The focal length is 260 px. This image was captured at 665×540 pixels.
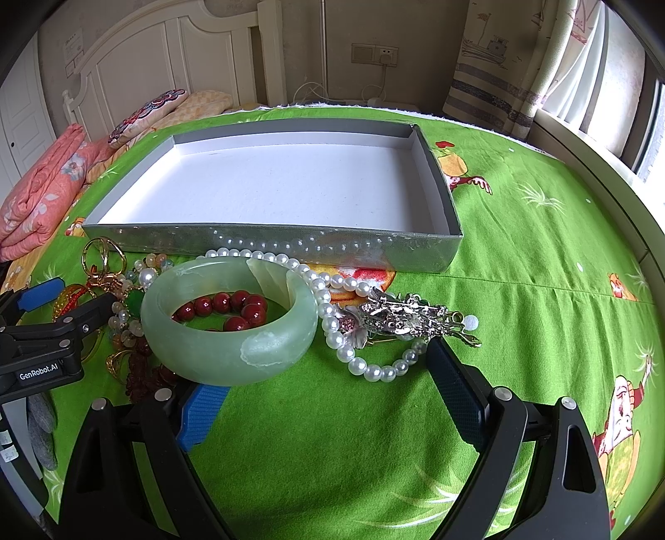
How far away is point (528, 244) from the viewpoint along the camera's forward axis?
0.159 meters

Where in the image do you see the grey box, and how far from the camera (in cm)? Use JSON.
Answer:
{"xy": [270, 243], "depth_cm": 13.3}

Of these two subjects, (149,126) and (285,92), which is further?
(285,92)

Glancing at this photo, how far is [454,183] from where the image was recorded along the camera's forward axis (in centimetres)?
20.8

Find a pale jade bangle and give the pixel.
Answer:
(228, 344)

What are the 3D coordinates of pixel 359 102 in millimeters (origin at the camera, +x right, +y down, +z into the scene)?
(92, -641, 796)

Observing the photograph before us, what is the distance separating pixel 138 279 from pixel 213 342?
11.9cm

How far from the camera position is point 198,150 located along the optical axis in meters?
0.251

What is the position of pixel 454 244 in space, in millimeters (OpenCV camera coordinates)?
(61, -15, 120)

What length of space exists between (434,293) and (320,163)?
0.155m

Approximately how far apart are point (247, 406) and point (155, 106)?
3.341 feet

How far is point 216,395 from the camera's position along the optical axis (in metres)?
0.083

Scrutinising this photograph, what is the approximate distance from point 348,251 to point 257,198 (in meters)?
0.098

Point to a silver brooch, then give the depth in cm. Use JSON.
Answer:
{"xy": [403, 317], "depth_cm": 11.5}

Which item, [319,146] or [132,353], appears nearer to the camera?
[132,353]

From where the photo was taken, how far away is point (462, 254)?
152 mm

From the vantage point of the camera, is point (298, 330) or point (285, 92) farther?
point (285, 92)

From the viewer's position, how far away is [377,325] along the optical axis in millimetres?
113

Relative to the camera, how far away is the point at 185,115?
25.60 inches

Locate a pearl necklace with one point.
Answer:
(333, 290)

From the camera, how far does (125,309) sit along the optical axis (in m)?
0.122

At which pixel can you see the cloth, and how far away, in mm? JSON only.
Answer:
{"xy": [540, 270], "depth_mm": 143}
